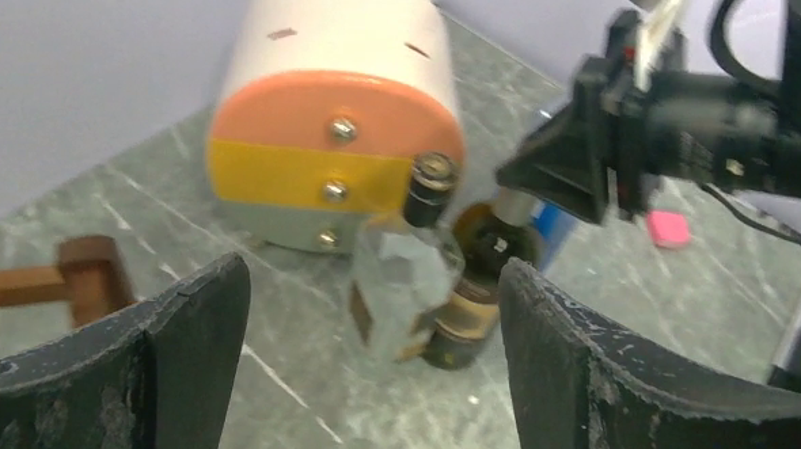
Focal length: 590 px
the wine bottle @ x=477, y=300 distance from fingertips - 0.329 m
